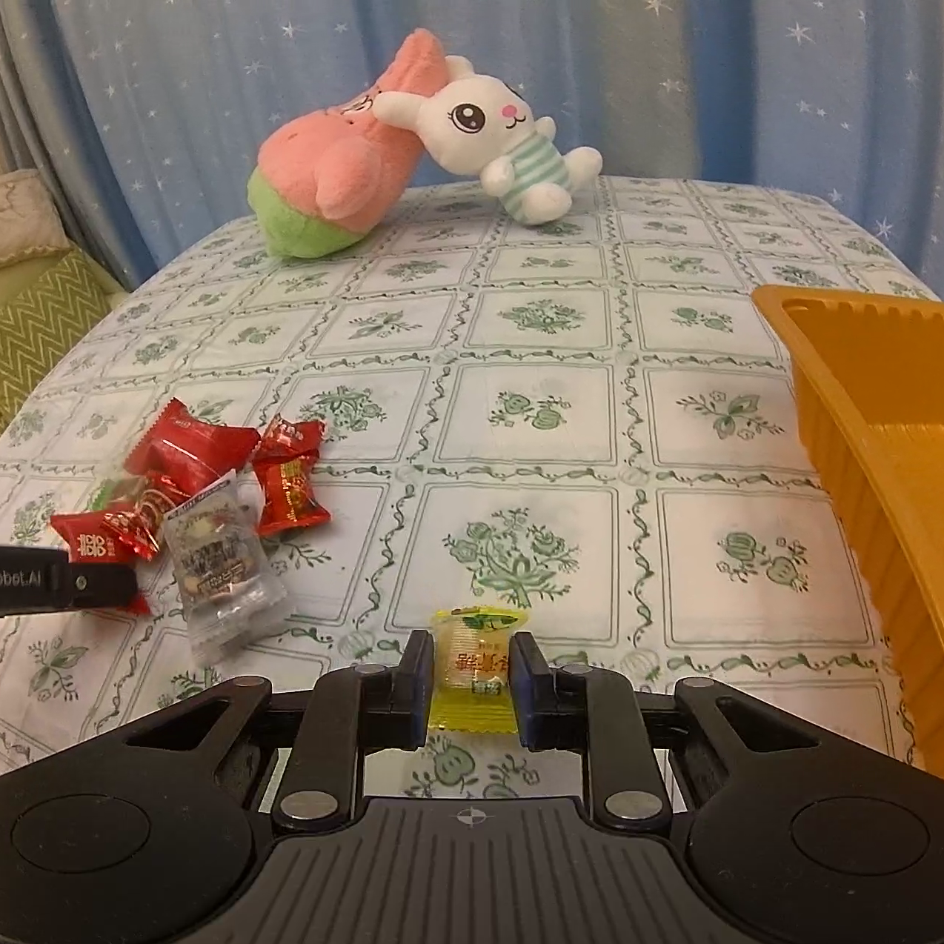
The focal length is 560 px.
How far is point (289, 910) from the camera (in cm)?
4.0
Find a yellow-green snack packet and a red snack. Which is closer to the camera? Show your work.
Yellow-green snack packet: at (470, 700), depth: about 13.2 cm
Red snack: at (181, 446), depth: about 25.5 cm
Depths: 13.2 < 25.5
Closer: yellow-green snack packet
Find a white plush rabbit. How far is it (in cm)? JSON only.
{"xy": [478, 128], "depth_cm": 37.4}
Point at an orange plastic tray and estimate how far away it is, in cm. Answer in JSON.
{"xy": [931, 413], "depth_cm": 22.2}
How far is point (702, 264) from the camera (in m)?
0.361
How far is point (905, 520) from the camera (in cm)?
12.2
